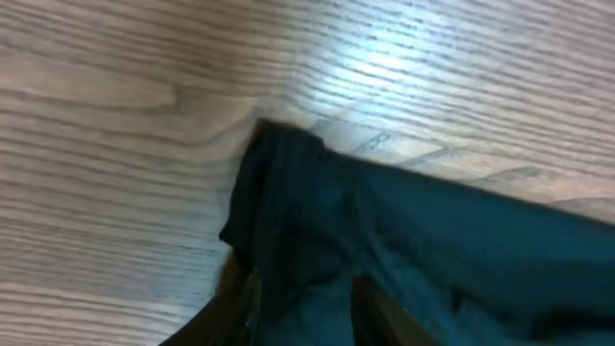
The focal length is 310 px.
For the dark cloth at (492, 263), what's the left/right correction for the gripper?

Right by 10.8 cm.

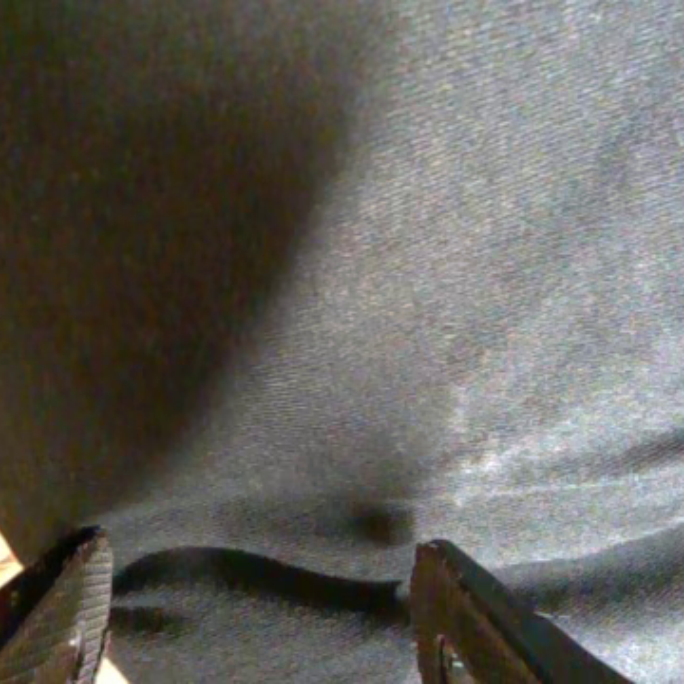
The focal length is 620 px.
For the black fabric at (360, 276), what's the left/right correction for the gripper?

Right by 1.6 cm.

